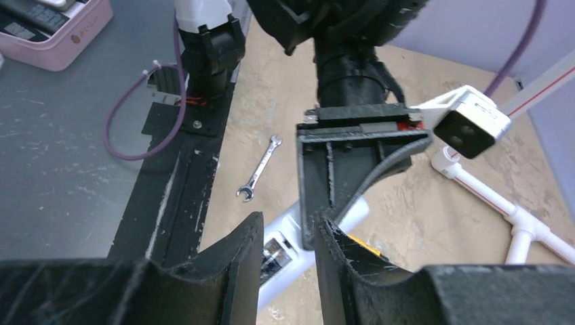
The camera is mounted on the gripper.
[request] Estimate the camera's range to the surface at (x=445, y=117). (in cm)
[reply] 22.7 centimeters
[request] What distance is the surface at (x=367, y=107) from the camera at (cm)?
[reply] 22.1 centimeters
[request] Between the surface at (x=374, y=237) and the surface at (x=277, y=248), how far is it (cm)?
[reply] 29.5 centimeters
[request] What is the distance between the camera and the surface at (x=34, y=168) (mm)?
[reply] 405 millimeters
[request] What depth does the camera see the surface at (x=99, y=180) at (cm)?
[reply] 41.7 centimeters
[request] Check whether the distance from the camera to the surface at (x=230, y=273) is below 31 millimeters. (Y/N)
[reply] N
